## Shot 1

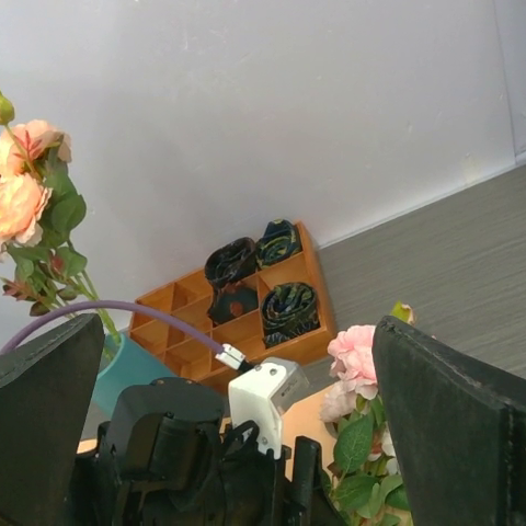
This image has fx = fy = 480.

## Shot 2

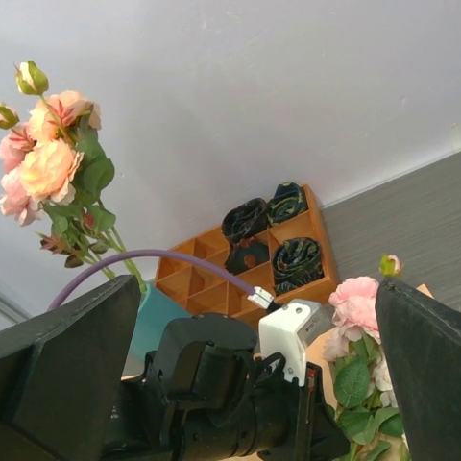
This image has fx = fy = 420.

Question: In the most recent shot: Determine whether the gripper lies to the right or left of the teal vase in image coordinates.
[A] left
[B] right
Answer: [B]

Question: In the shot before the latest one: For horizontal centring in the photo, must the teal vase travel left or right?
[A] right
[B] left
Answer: [A]

